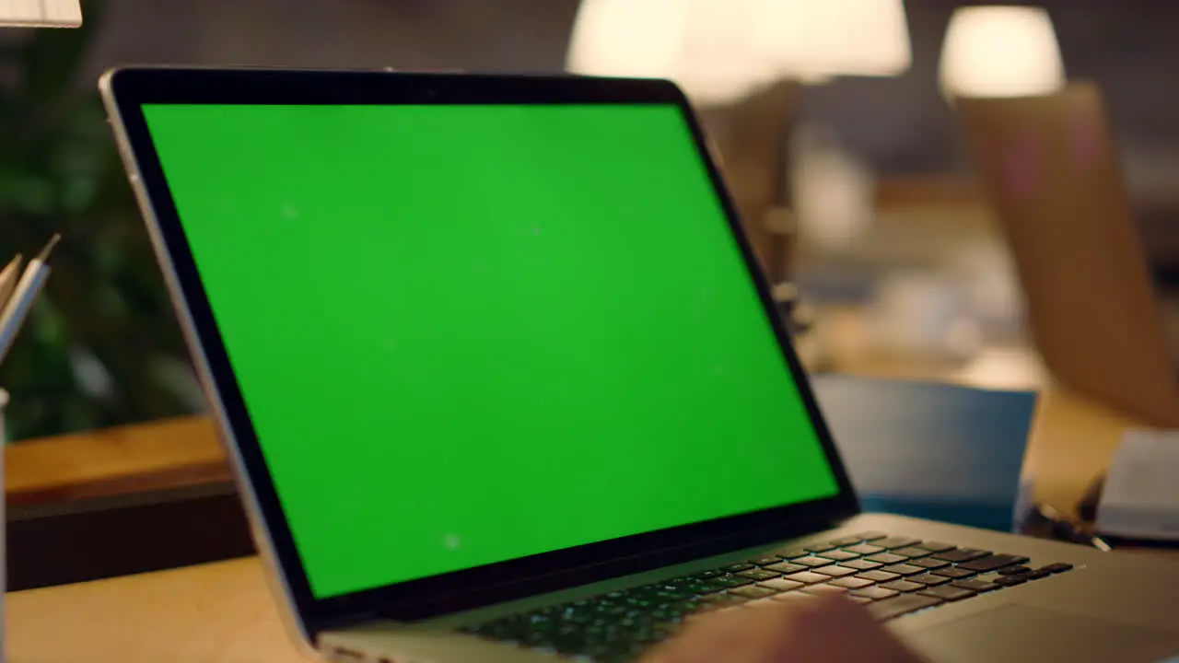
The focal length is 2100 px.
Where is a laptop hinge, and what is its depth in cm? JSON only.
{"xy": [594, 571], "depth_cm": 97.9}
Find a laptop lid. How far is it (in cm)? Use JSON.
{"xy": [474, 328], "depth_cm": 100.8}
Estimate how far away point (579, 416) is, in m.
1.024
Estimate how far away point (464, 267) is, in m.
1.019
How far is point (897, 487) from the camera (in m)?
1.166
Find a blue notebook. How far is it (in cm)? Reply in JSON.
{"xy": [931, 446], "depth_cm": 119.1}
